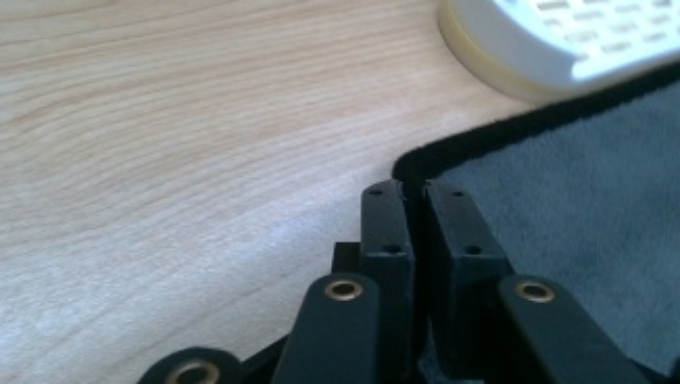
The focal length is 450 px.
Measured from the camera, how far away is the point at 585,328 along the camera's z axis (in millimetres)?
59

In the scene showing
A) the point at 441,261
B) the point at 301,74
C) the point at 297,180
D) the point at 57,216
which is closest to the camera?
the point at 441,261

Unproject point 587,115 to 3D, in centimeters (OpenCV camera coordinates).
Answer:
(9.1, -2.8, 16.1)

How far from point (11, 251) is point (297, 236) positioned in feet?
0.191

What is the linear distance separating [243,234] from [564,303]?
72 millimetres

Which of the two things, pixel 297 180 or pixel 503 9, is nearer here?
pixel 297 180

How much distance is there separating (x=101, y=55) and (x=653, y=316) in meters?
0.157

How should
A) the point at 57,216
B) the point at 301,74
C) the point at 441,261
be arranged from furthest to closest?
the point at 301,74 > the point at 57,216 > the point at 441,261

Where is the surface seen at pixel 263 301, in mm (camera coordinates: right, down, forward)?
(-17, 24, 102)

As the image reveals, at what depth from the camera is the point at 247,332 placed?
9.8 centimetres

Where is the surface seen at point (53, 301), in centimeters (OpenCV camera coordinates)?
(-5.6, 2.2, 9.2)

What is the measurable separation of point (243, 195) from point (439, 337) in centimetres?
6.0

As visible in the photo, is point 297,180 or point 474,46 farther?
point 474,46

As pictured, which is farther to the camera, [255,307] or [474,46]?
[474,46]

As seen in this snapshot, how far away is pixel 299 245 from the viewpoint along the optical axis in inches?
4.39

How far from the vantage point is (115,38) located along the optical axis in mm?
129

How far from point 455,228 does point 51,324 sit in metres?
0.079

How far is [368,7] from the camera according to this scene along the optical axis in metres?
0.167

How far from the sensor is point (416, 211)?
0.105 meters

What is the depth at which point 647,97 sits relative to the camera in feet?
0.588

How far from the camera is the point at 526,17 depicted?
0.144 metres

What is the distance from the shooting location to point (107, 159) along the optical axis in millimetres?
110

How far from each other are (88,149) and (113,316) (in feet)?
0.135
